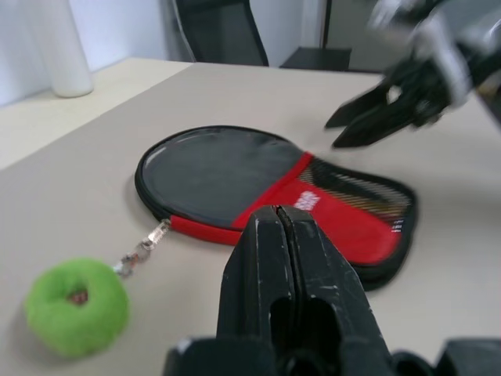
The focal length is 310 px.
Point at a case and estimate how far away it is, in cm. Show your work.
Position in the image: (236, 173)
Edges: (142, 157), (412, 240)
Span in pixels = sqrt((412 - 142)^2 + (240 - 157)^2) = 282 px
Physical span ≈ 27.8 cm
Depth = focal length * physical span / span in pixels = 310 * 27.8 / 282 = 30.6 cm
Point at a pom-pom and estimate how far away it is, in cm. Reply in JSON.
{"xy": [76, 308], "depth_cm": 18.2}
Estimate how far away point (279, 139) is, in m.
0.378
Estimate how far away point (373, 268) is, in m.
0.220
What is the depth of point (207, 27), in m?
0.880
